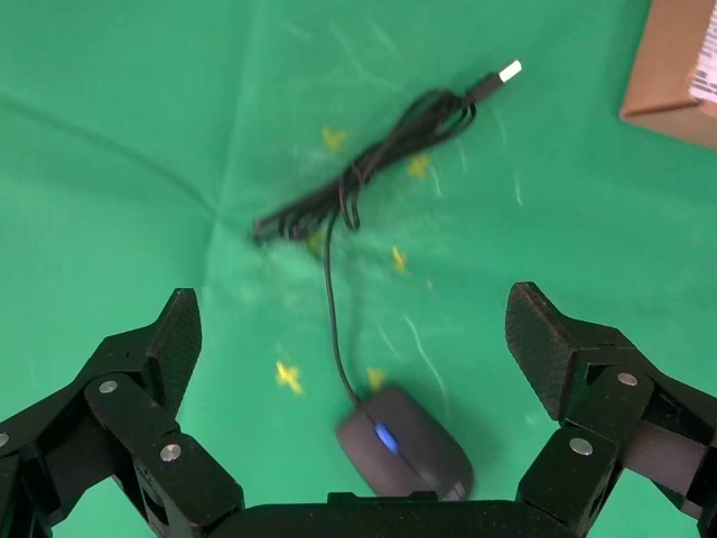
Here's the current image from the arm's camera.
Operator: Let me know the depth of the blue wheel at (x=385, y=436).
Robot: Roughly 31.3 centimetres.
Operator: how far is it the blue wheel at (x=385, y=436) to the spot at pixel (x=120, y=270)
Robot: Roughly 19.1 centimetres.
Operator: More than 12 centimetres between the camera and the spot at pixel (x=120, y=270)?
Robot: Yes.
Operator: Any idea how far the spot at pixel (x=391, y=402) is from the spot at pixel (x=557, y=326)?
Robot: Roughly 20.6 centimetres.
